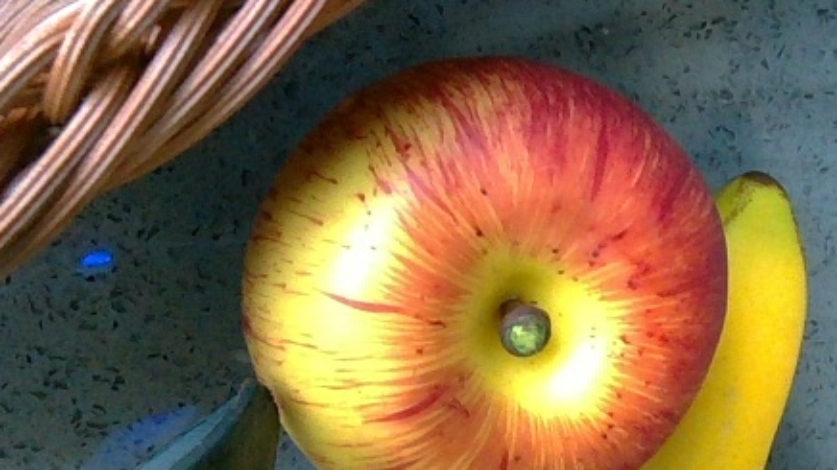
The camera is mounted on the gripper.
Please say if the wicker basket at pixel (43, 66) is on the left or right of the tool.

Left.

